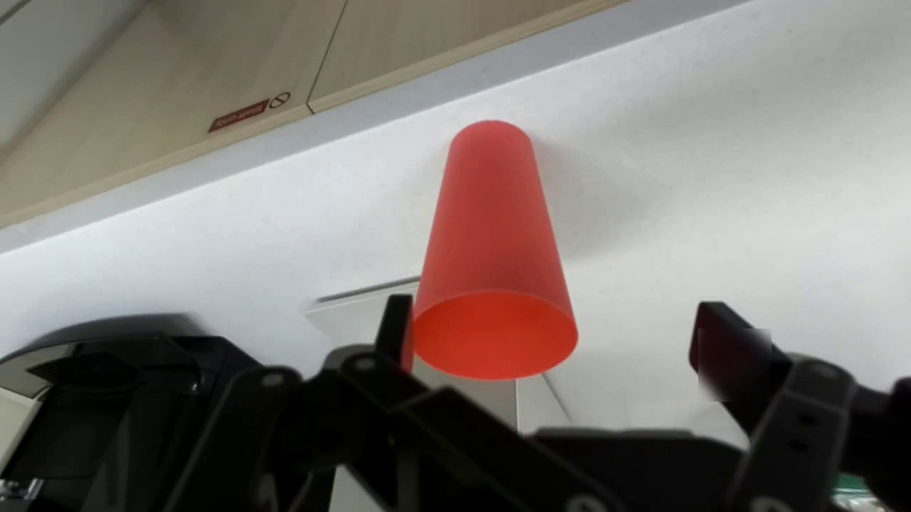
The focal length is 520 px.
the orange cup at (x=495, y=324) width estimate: 0.068 meters
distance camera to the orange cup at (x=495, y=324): 0.280 meters
